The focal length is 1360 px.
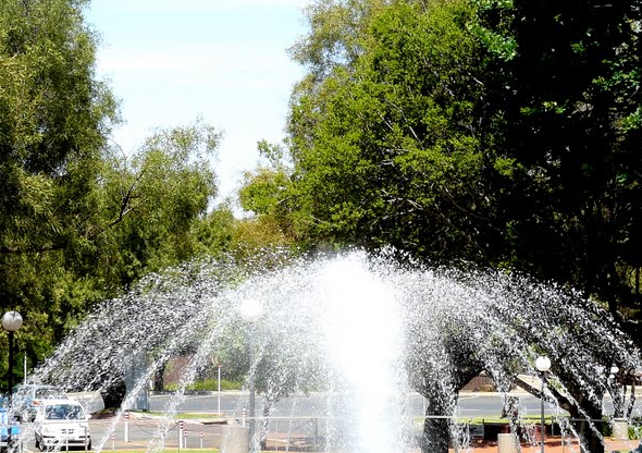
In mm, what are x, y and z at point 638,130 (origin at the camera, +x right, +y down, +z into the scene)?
(5461, -1662, 23251)

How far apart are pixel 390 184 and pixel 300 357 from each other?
1186 cm

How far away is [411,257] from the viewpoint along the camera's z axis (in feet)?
104

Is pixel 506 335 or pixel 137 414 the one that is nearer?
pixel 506 335

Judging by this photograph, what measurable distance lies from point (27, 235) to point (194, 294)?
48.2ft

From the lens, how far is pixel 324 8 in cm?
5490

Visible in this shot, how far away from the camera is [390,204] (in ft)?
103

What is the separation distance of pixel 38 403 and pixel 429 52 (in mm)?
16829

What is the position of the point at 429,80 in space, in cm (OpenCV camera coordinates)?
(251, -339, 3156)

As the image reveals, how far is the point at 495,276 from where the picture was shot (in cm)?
2964

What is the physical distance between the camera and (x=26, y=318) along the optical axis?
4578 centimetres

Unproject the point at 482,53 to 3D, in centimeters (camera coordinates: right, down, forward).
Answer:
(347, -370, 2917)

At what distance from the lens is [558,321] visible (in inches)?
1186

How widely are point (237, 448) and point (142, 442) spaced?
31.9 ft

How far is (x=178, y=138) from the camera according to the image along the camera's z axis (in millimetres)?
40674

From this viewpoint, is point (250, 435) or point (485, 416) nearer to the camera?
point (250, 435)

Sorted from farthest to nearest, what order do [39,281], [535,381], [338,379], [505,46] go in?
[535,381], [39,281], [338,379], [505,46]

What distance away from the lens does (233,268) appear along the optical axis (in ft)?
164

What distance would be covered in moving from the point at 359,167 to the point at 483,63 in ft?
12.3

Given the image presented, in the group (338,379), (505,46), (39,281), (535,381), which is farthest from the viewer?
(535,381)

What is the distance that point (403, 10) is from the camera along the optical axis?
109 feet

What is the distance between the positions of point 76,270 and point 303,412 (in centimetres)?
2763
